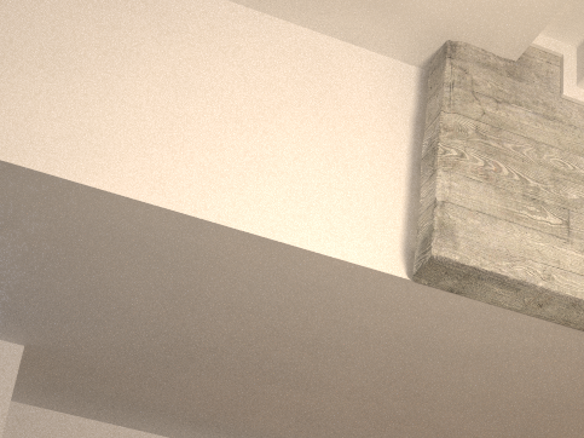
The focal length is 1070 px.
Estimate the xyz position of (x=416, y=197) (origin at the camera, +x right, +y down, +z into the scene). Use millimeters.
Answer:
(400, -66, 3460)

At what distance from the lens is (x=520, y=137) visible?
349 centimetres

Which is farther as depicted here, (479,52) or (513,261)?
(479,52)

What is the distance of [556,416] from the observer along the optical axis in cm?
406

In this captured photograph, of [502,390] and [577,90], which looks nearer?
[577,90]

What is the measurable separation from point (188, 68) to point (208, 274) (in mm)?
639

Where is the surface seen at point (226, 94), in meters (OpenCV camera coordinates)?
(-0.20, -0.38, 3.39)

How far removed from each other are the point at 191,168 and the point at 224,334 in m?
0.80

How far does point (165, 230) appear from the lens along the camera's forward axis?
3.23 metres

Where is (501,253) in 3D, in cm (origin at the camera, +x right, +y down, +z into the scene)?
(63, 10, 324)

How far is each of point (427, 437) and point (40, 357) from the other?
1.61 meters

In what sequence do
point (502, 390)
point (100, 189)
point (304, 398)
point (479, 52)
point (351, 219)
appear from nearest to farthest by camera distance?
point (100, 189) < point (351, 219) < point (479, 52) < point (502, 390) < point (304, 398)

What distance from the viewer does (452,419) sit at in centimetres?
420

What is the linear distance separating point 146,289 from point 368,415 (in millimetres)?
1196

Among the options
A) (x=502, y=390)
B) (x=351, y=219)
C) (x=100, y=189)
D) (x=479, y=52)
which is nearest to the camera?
(x=100, y=189)

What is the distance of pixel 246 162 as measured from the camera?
10.8 ft

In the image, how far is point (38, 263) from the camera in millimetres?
3501

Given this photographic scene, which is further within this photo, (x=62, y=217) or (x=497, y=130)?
(x=497, y=130)

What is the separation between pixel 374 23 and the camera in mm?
3576

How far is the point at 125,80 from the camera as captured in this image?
10.8 ft

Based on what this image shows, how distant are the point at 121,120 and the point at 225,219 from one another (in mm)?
422

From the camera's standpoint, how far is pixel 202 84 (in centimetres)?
338

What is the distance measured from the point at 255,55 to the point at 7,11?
766mm
